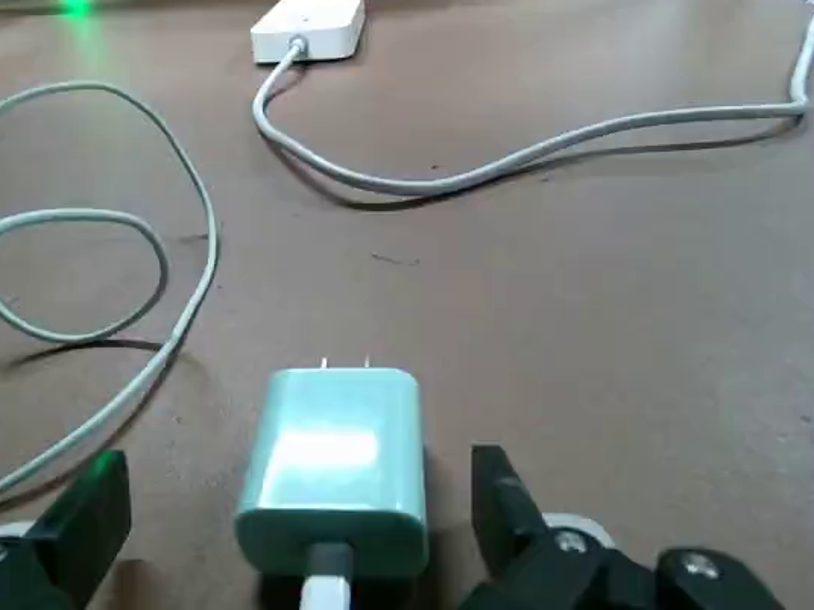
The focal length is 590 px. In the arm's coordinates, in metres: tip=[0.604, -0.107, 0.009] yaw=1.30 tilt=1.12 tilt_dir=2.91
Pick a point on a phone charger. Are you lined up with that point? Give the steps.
Phone charger: at (336, 466)
Where the gripper would land, going straight down: (305, 454)
Error right in the picture ≈ 0.010 m
Error up in the picture ≈ -0.017 m
Picture right, in the arm's axes = (cos(yaw), sin(yaw)) = (cos(1.30), sin(1.30)) = (0.267, 0.964)
Picture up, in the arm's axes = (-sin(yaw), cos(yaw)) = (-0.964, 0.267)
Move = error right * picture right + error up * picture up = 0.010 * (0.267, 0.964) + (-0.017) * (-0.964, 0.267) = (0.019, 0.005) m
Target = tip + move = (0.604, -0.107) + (0.019, 0.005) = (0.623, -0.102) m
Length of the move = sqrt(0.019^2 + 0.005^2) = 0.01965 m
Lined up (within 0.02 m)? 0.01965 < 0.02, so yes
